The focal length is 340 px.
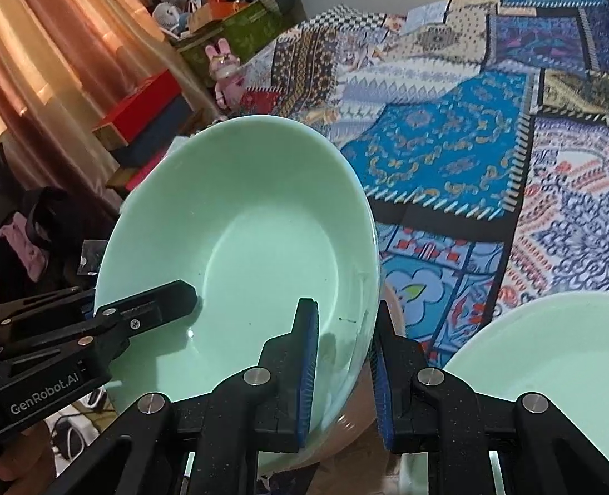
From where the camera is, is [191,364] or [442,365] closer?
[191,364]

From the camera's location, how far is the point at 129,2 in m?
1.22

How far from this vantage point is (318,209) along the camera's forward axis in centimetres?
15.3

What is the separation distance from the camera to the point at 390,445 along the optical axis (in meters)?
0.07

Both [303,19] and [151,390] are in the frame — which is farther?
[303,19]

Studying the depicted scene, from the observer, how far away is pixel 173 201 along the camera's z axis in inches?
6.79

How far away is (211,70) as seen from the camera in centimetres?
90.1

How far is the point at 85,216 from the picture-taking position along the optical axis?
1291 mm

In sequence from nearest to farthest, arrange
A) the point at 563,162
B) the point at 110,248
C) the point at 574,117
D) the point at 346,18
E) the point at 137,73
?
the point at 110,248
the point at 563,162
the point at 574,117
the point at 346,18
the point at 137,73

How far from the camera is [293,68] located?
2.783 feet

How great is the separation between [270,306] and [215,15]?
1.48 metres

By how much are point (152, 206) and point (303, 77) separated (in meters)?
0.81

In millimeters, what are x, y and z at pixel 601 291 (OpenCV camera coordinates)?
(192, 33, 161)

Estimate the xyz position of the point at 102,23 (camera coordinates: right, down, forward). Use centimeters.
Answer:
(-102.6, -106.1, 119.5)

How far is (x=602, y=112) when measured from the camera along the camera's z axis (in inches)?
10.07

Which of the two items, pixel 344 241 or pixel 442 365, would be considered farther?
pixel 442 365

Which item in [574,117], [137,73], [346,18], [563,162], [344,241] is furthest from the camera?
[137,73]

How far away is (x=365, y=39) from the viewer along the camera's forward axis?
762 millimetres

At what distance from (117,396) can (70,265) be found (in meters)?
1.23

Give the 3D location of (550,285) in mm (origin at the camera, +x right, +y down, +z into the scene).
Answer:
(162, 28, 185)

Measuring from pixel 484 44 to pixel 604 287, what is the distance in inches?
22.16

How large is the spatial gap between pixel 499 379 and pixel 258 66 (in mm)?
945

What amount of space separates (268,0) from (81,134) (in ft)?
3.44
